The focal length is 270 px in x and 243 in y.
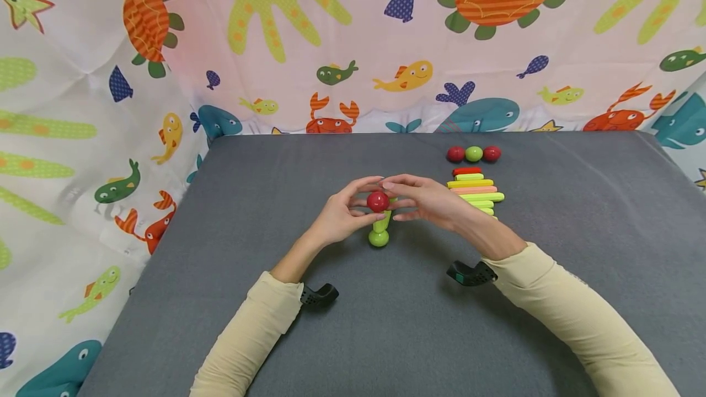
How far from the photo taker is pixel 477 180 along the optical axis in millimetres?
521

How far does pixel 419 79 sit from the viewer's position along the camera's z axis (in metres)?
0.533

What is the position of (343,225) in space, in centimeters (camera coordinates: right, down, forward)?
(-1.2, 4.3, 38.7)

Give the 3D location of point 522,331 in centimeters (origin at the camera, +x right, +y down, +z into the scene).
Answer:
(23.9, 20.6, 37.3)

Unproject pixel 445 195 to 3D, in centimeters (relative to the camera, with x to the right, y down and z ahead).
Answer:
(12.0, -0.5, 34.4)

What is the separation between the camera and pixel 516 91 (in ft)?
1.761

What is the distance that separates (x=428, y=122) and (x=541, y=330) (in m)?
0.474

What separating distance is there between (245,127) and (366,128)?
301mm

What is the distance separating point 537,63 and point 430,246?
41.7 centimetres

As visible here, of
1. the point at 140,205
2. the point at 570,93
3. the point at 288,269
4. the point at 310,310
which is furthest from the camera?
the point at 570,93

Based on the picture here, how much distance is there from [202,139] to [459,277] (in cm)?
62.1

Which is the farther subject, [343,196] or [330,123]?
[330,123]

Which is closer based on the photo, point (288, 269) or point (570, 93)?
point (288, 269)

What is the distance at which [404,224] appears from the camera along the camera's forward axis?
0.485 m

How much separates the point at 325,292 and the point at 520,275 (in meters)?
0.248

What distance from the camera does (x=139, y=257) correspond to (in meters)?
0.466

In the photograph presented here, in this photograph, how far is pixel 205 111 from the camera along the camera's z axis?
25.41 inches

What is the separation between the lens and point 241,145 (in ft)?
2.173

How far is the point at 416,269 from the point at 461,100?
40.1cm

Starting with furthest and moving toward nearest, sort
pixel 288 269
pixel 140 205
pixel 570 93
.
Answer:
1. pixel 570 93
2. pixel 140 205
3. pixel 288 269

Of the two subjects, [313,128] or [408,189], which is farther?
[313,128]

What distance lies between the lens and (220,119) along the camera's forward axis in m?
0.666

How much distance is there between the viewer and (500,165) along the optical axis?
0.554m
